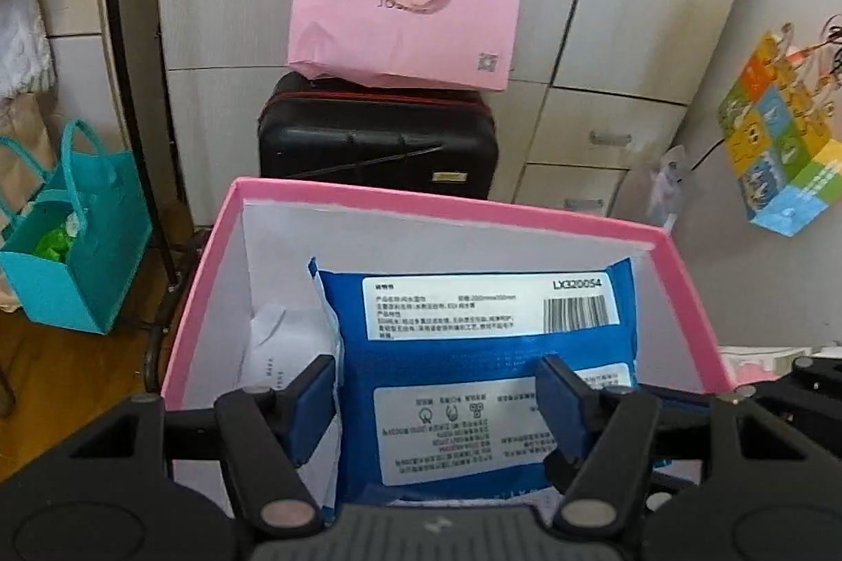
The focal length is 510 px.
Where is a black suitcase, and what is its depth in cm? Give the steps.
Pixel: (381, 144)
Edges: (258, 122), (498, 146)
Size in pixels = sqrt((498 - 258)^2 + (146 - 122)^2) = 241 px
Actual size ≈ 35.0 cm
Depth = focal length * actual size / size in pixels = 510 * 35.0 / 241 = 74.1 cm
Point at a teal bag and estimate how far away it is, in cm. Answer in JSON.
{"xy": [79, 247], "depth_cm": 65.7}
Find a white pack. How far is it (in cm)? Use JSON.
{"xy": [282, 351], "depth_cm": 26.5}
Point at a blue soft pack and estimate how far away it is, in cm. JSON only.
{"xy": [471, 344], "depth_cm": 15.4}
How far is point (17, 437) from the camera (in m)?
0.725
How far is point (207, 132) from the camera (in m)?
0.875
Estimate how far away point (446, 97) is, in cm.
76.0
